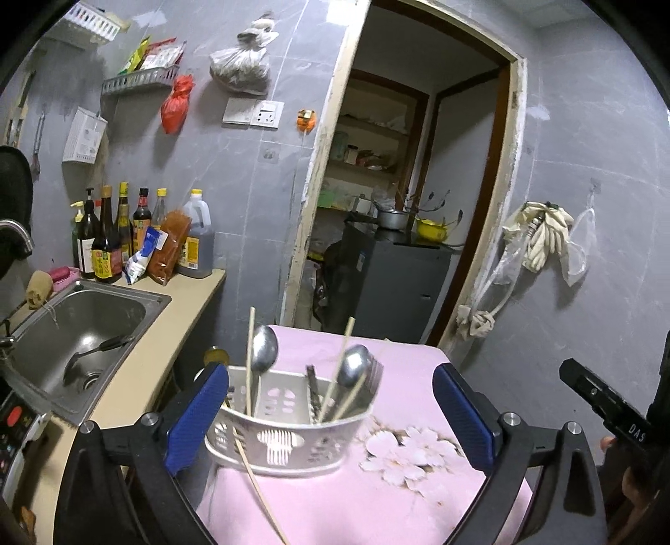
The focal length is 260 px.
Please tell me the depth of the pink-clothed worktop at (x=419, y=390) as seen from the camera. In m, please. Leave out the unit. 0.481
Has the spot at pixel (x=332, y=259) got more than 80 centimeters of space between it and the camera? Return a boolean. True
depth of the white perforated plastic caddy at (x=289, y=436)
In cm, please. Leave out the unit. 22.4
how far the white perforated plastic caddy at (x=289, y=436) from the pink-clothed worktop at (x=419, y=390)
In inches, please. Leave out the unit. 13.6
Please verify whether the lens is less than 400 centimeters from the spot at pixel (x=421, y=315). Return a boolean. True
